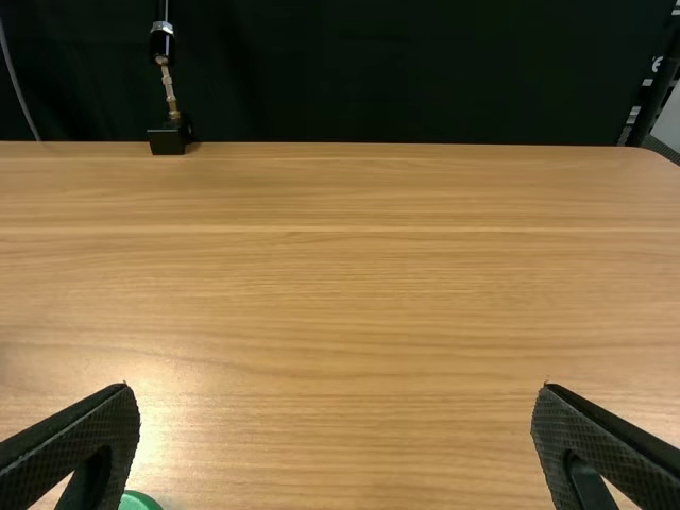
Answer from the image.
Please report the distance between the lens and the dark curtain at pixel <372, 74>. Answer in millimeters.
Roughly 737 mm
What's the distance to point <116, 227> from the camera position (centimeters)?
Roughly 41.8 cm
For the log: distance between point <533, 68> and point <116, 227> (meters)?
Roughly 0.731 m
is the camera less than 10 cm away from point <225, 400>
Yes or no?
No
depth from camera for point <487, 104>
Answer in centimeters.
Roughly 77.3 cm
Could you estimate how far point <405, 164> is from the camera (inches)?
Roughly 21.5 in
